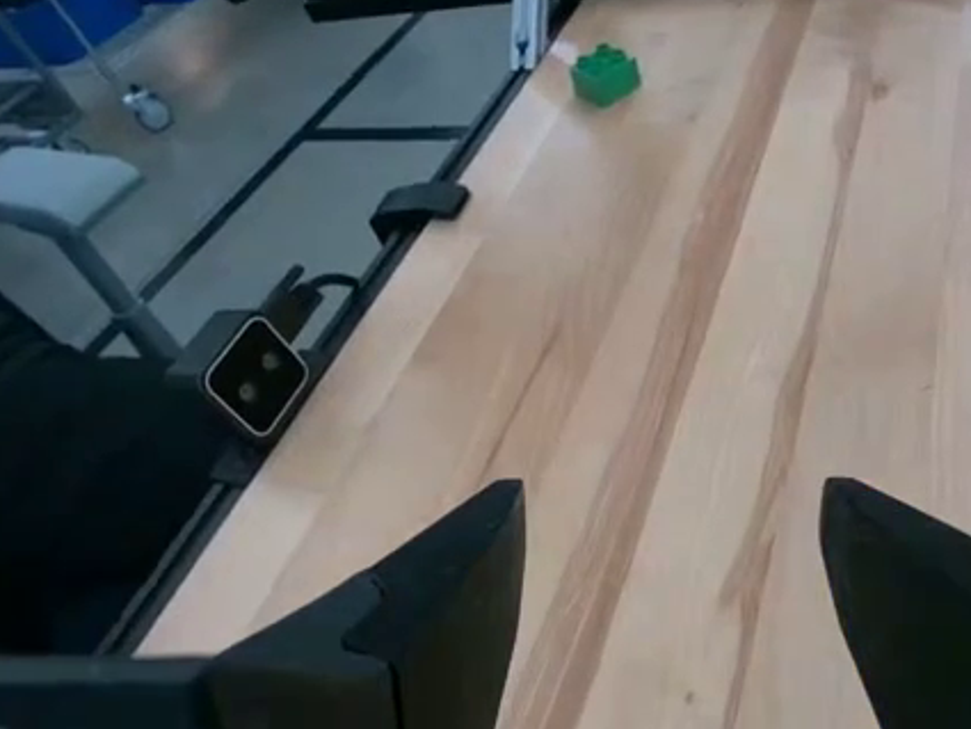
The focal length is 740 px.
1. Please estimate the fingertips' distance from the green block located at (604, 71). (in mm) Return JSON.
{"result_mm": 410}
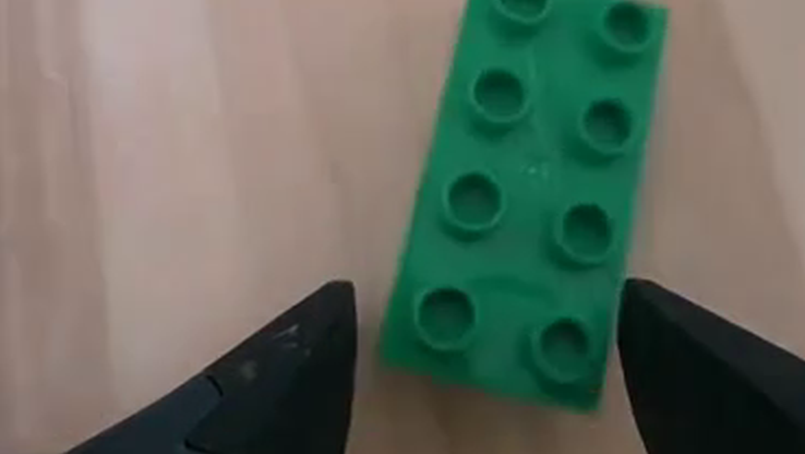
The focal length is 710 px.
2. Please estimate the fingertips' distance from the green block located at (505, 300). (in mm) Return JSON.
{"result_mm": 17}
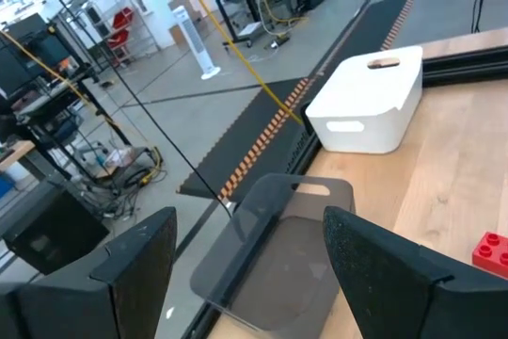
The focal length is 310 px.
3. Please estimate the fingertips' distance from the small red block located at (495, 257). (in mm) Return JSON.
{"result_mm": 308}
